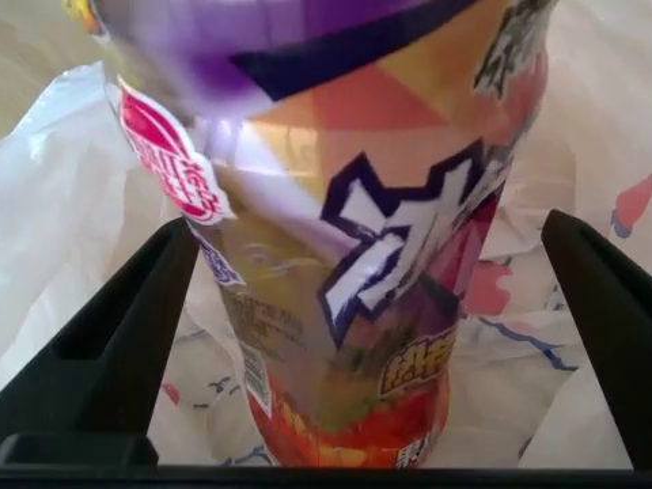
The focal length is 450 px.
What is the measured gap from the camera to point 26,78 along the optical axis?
0.385m

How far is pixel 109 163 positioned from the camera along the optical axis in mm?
179

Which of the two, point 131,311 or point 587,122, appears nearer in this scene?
point 131,311

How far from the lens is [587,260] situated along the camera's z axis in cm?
10.0

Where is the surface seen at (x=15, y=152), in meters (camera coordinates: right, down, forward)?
(-0.115, -0.034, 0.165)

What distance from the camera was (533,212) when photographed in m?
0.203

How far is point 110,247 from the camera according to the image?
198 millimetres

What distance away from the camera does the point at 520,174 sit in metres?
0.213

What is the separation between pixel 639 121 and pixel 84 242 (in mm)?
231

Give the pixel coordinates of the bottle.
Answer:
(359, 245)

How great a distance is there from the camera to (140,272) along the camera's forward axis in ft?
0.316

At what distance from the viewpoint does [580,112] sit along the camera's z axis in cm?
19.6

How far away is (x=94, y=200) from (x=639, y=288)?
0.621 feet

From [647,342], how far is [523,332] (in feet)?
0.313

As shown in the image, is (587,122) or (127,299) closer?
(127,299)

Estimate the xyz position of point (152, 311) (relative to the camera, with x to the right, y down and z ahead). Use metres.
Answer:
(-0.035, 0.014, 0.090)

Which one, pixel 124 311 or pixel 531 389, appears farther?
pixel 531 389

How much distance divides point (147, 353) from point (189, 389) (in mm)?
86
